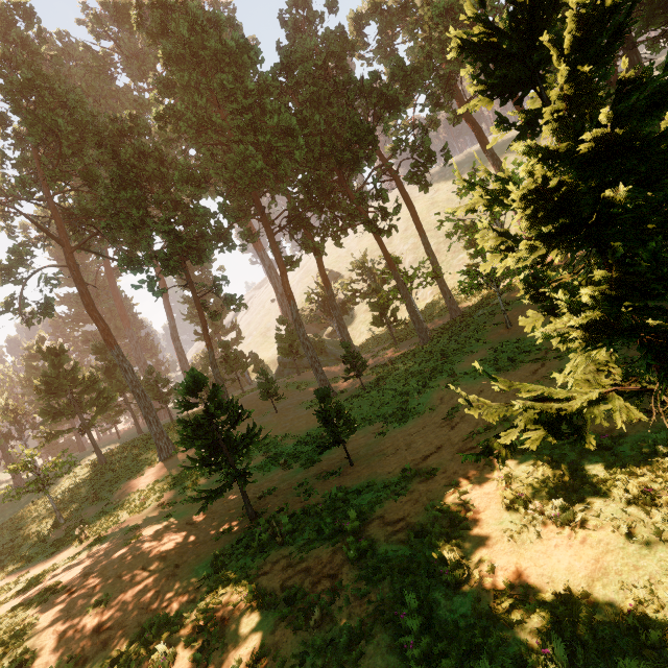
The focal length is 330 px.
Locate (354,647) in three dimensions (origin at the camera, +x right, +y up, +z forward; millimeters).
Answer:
(383, -5906, 6289)

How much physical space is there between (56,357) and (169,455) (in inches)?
510

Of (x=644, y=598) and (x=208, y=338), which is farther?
(x=208, y=338)

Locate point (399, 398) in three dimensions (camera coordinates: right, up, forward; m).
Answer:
(3.82, -3.76, 19.58)

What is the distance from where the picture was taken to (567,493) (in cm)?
741

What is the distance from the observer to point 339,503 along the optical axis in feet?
37.2

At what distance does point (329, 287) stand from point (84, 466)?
89.8 ft

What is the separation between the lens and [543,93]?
463cm

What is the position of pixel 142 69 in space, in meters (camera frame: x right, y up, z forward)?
(-18.87, 26.07, 32.91)

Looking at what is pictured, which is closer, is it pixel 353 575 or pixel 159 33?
pixel 353 575

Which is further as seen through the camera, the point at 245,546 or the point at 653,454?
the point at 245,546

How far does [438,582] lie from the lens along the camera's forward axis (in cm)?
677

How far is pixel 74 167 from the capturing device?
24.4 metres

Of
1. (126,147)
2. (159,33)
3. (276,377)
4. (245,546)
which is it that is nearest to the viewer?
(245,546)

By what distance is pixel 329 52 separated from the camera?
27188mm

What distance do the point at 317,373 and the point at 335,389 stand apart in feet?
9.66

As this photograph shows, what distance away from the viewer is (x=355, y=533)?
9469mm

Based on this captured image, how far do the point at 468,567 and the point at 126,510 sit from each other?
20199 mm

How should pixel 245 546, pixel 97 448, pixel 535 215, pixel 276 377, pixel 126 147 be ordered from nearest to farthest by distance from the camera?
pixel 535 215, pixel 245 546, pixel 126 147, pixel 97 448, pixel 276 377

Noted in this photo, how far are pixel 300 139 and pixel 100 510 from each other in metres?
26.1

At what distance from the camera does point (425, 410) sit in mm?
16922

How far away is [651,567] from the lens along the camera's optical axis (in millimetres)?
5297

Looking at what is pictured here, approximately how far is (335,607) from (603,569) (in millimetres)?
5218
